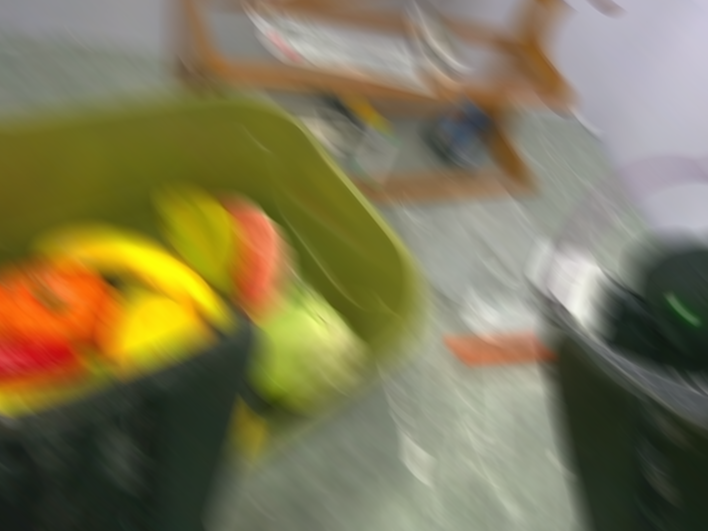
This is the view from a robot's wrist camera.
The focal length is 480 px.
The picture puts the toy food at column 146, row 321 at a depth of 35.5 cm.
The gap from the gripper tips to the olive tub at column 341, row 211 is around 29.2 cm.
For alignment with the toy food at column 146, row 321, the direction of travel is left.
